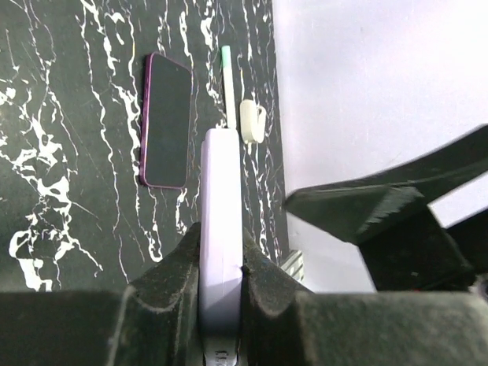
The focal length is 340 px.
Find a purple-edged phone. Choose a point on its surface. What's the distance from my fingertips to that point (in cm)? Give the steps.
Where the fingertips would meet: at (219, 232), depth ≈ 14.9 cm
Purple-edged phone: at (168, 92), depth ≈ 38.6 cm
Forward = object depth − fingertip depth = 38.6 − 14.9 = 23.7 cm
Right of the fingertips ≈ -6.3 cm
Down from the fingertips ≈ -13.1 cm
Straight-line distance = √(forward² + right² + down²) = √(23.7² + (-6.3)² + (-13.1)²) = 27.8 cm
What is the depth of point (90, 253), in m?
0.31
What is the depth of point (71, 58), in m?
0.29
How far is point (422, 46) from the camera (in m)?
0.57
